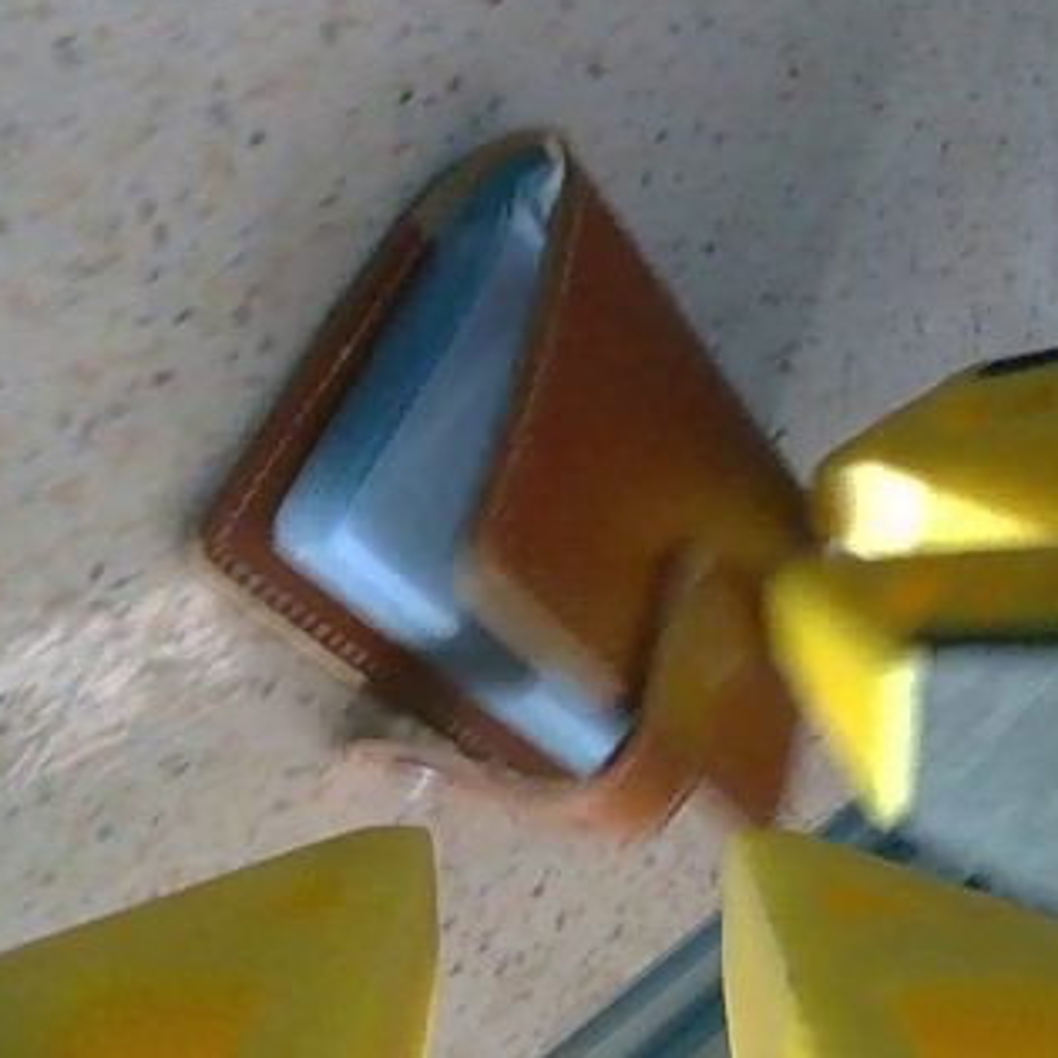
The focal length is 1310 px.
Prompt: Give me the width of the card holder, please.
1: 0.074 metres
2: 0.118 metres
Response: 1

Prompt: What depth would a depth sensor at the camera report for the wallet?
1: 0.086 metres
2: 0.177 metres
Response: 2

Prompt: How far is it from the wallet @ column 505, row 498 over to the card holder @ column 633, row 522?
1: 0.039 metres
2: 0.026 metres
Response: 2

